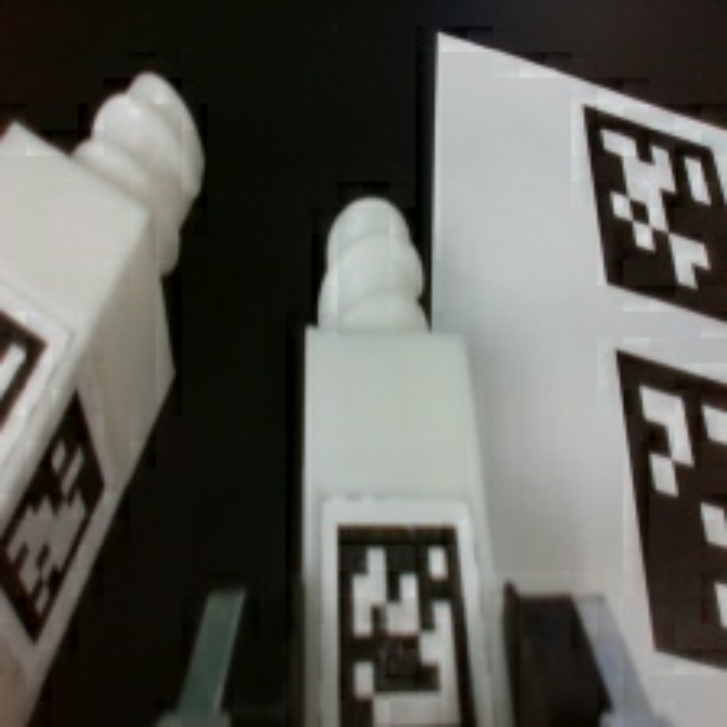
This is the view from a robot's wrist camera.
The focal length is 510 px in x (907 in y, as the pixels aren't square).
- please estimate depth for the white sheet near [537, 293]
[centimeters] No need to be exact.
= 15
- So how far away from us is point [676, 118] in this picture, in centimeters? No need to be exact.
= 19
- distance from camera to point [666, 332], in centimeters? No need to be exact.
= 15
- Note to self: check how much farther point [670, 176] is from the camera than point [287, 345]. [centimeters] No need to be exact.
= 5
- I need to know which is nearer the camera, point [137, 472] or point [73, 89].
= point [137, 472]
